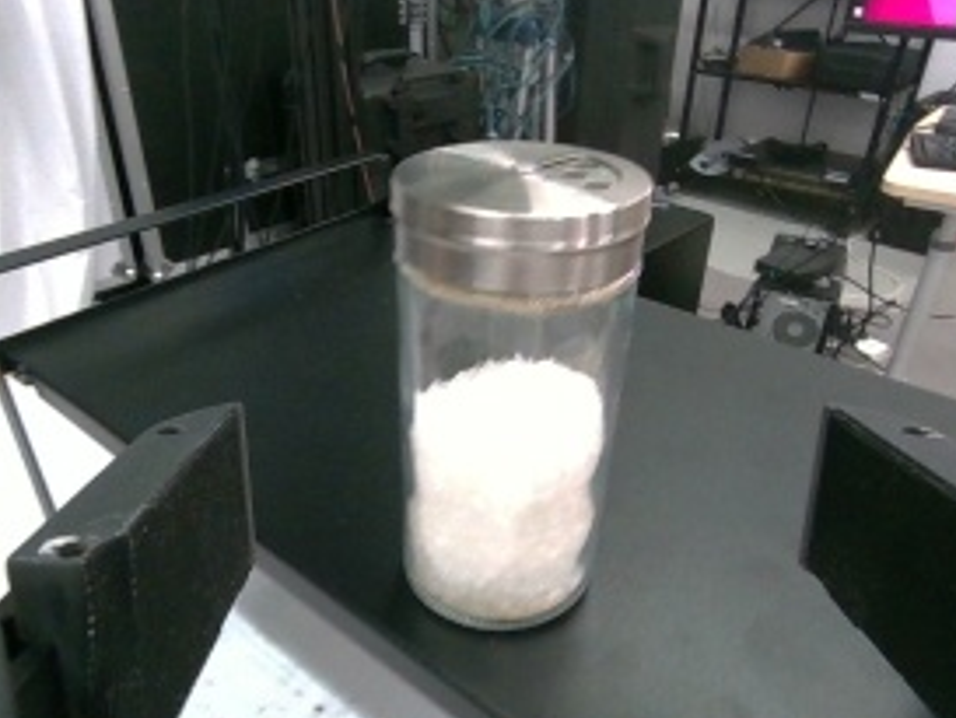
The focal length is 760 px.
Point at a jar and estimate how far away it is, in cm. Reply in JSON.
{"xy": [523, 215], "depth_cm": 12.5}
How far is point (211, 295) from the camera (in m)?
0.331
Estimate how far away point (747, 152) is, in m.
2.906
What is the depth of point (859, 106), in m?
2.743
